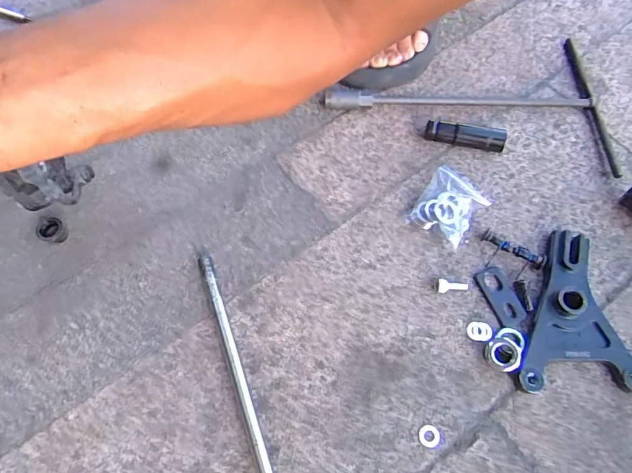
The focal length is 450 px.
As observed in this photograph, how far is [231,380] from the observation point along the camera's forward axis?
0.367m

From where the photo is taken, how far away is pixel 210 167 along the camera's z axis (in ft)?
1.491

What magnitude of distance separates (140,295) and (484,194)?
1.093 ft

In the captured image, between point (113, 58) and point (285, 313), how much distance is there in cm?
24.4

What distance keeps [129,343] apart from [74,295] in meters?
0.069

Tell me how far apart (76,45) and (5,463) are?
0.315 metres

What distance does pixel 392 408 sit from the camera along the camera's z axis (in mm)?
362

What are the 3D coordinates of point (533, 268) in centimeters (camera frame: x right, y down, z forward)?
(20.2, 3.0, 41.9)

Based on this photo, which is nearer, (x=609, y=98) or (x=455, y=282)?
(x=455, y=282)

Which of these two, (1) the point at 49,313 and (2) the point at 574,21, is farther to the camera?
(2) the point at 574,21

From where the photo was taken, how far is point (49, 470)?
0.344 meters

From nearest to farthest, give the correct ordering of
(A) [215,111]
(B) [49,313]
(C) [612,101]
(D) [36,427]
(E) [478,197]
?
1. (A) [215,111]
2. (D) [36,427]
3. (B) [49,313]
4. (E) [478,197]
5. (C) [612,101]

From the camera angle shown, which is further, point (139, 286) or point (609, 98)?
point (609, 98)

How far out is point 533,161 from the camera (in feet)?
1.498

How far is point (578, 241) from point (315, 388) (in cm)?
27.2

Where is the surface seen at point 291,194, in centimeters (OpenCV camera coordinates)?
(-2.3, -4.0, 43.9)

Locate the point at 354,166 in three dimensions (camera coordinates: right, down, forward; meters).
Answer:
(0.039, -0.070, 0.453)

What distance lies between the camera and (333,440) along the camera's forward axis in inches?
13.91

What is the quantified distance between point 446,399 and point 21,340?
355mm

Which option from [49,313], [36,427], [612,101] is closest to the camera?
[36,427]

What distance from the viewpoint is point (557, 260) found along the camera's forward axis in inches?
16.23

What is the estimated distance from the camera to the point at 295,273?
1.341 feet

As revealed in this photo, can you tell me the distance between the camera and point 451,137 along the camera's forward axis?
446 millimetres
